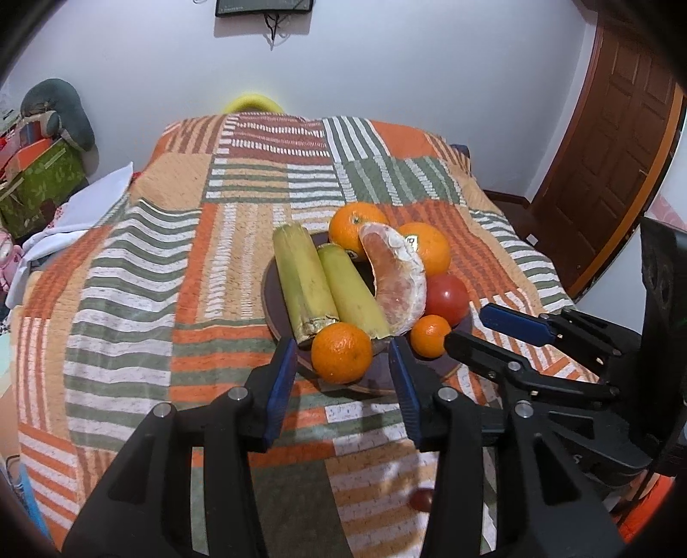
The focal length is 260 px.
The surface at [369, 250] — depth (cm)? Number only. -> 23.4
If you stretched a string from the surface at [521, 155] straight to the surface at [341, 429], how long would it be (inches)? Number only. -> 83.1
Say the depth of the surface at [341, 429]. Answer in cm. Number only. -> 16.1
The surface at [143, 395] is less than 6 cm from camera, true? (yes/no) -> No.
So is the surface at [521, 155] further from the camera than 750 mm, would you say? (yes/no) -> Yes.
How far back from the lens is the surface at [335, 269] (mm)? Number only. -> 216
